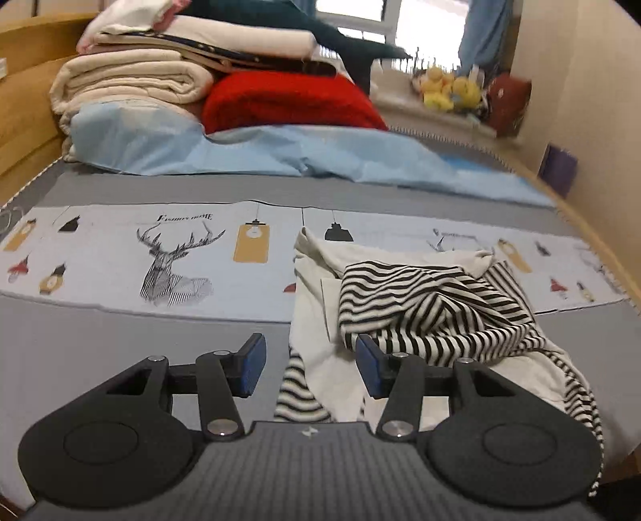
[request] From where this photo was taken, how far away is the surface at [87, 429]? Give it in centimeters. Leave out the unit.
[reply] 5
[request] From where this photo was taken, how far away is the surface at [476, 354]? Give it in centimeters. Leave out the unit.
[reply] 33
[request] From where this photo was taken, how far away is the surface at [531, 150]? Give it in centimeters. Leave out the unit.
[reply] 121
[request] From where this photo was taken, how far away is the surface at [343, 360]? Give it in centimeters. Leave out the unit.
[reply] 37
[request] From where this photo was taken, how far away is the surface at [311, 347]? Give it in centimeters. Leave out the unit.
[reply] 38
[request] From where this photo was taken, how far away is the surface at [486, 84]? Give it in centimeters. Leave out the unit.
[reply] 138
